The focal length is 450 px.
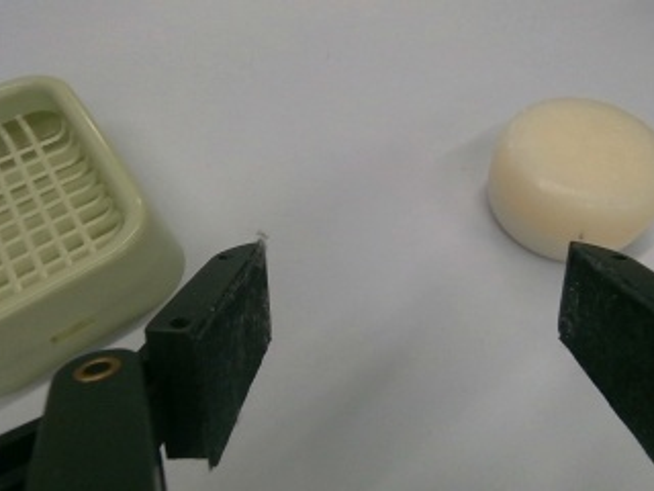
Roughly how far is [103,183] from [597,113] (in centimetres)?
19.8

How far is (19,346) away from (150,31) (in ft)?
0.701

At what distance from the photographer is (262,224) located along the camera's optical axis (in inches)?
7.62

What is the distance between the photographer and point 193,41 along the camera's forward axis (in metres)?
0.276

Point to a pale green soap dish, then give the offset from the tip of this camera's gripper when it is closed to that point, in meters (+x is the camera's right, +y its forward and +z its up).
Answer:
(27, 230), offset (-0.135, 0.069, 0.013)

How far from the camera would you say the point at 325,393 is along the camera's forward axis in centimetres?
15.0

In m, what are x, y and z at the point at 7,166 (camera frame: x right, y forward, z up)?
(-0.137, 0.204, 0.034)

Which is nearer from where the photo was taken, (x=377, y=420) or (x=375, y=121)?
(x=377, y=420)

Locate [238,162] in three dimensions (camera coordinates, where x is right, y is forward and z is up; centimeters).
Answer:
(-4.2, 21.5, 3.9)

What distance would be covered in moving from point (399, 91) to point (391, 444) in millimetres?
178

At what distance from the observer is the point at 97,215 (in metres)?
0.185

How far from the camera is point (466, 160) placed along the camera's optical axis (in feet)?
0.676

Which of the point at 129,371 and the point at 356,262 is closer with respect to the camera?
the point at 129,371

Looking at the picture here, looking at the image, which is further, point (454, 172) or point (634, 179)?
point (454, 172)

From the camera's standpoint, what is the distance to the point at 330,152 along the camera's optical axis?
0.215 m

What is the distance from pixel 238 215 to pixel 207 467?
9.9cm

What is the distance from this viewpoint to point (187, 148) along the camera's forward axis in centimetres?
22.3

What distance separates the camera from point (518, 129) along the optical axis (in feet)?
0.550

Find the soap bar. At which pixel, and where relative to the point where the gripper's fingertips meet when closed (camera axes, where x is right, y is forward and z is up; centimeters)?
(581, 176), offset (7.2, 4.0, 3.2)
